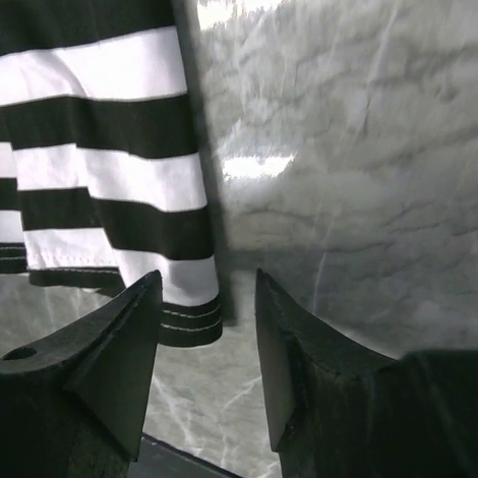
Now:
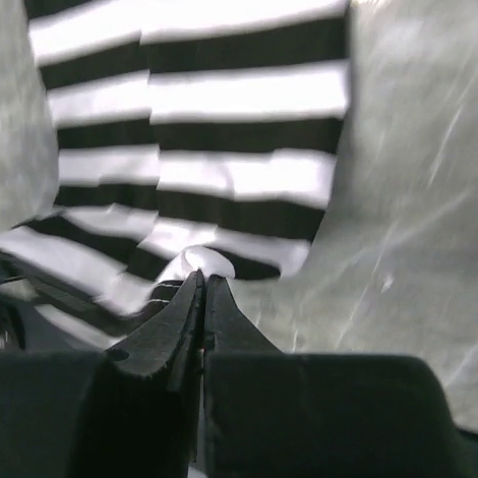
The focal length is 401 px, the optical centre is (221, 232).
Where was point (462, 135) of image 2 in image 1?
[332, 280]
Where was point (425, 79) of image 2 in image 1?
[286, 223]
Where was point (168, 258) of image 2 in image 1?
hidden
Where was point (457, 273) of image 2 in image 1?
hidden
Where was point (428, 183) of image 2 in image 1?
hidden
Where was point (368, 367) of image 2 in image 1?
on the gripper
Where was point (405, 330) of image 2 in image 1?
hidden
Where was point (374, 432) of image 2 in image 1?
on the gripper
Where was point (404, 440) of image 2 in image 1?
on the gripper
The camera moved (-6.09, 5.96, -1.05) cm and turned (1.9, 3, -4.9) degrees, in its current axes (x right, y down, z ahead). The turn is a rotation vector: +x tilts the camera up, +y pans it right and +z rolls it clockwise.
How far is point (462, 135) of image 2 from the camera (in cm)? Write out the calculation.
In image 1: (332, 280)
Lens distortion: small
With the camera's turn undone = (332, 280) rotated by (-1.9, -3, 4.9) degrees = (305, 301)
Parallax in y = 301 - 135 = 166 px
Pixels from centre = 301 - 232 = 69 px
Depth = (focal length · move down - pixels from centre · move ahead) / parallax = (401 · 5.96 - 69 · (-1.05)) / 166 = (2389.96 - (-72.45)) / 166 = 2462.41 / 166 = 14.8 cm
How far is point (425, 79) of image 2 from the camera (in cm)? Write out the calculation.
In image 1: (286, 223)
Lens distortion: small
With the camera's turn undone = (286, 223) rotated by (-1.9, -3, 4.9) degrees = (265, 241)
Parallax in y = 241 - 79 = 162 px
Pixels from centre = 241 - 232 = 9 px
Depth = (focal length · move down - pixels from centre · move ahead) / parallax = (401 · 5.96 - 9 · (-1.05)) / 162 = (2389.96 - (-9.45)) / 162 = 2399.41 / 162 = 14.8 cm
